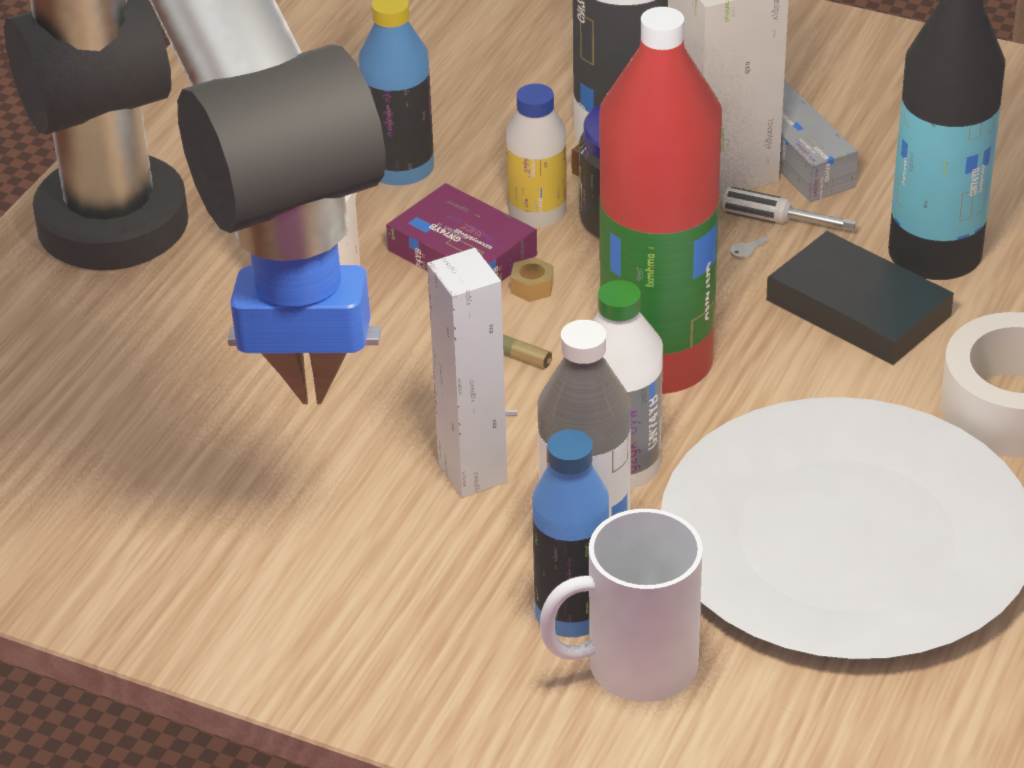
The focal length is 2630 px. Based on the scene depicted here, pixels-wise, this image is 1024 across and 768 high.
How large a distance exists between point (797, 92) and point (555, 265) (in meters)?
0.28

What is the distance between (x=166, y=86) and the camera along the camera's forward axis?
6.787 ft

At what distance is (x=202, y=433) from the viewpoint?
1.99m

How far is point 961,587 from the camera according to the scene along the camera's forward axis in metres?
1.83

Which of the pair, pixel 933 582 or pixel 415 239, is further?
pixel 415 239

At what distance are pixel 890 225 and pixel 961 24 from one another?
0.21 metres

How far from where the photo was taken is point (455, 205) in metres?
2.15

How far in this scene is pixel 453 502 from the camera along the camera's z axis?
1922 mm

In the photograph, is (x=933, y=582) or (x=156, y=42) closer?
(x=933, y=582)

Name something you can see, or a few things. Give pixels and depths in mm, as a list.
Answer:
- bottle [400,92]: 2154 mm
- battery [526,352]: 2029 mm

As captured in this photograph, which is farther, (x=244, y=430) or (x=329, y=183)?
(x=244, y=430)

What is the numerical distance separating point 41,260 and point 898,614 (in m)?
0.78

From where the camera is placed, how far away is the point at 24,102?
2.09 meters

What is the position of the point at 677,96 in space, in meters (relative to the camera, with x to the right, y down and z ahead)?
(0.116, -0.202, 1.848)

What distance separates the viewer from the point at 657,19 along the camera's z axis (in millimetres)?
1836

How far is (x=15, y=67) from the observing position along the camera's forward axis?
2079 millimetres

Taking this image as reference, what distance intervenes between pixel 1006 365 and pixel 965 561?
21.6 cm

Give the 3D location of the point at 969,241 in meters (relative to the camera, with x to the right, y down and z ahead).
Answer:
(0.363, -0.113, 2.085)
